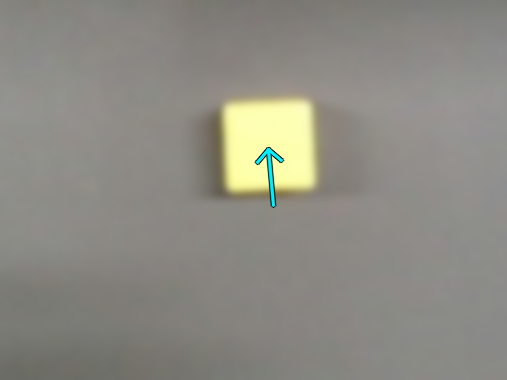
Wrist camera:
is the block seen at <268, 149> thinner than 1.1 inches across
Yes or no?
no
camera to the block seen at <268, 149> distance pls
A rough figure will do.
18 inches
